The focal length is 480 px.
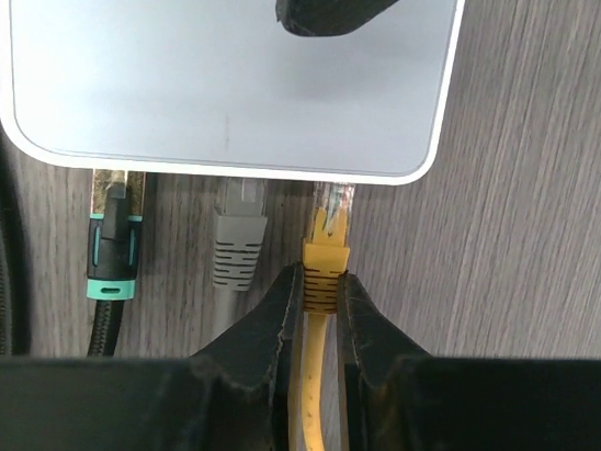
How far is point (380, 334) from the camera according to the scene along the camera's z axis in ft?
0.295

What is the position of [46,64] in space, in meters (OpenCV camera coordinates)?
(-0.050, -0.032, 0.096)

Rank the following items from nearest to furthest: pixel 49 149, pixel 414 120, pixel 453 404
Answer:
pixel 453 404 → pixel 49 149 → pixel 414 120

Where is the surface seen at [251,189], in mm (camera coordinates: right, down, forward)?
(-13, -10, 131)

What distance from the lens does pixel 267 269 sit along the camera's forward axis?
0.150 meters

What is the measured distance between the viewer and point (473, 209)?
169mm

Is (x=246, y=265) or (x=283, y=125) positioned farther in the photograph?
(x=246, y=265)

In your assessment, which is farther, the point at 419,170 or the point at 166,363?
the point at 419,170

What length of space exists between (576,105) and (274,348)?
0.501 ft

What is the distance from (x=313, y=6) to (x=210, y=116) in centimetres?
3.9

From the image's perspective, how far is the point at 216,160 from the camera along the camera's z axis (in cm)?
11.3

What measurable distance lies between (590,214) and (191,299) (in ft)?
0.534

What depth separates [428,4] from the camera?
0.381ft

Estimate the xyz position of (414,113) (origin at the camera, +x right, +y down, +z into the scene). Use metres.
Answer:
(0.030, -0.030, 0.124)

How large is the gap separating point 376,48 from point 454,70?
47 mm

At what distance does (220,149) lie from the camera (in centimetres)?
11.2

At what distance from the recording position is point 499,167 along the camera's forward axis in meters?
0.167

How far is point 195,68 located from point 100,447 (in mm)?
88

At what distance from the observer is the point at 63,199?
12.5 centimetres

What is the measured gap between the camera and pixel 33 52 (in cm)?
9.4

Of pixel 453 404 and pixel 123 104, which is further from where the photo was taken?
pixel 123 104

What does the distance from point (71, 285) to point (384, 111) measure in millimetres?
96

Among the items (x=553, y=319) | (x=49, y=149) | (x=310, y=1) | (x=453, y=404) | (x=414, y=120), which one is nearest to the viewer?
(x=453, y=404)
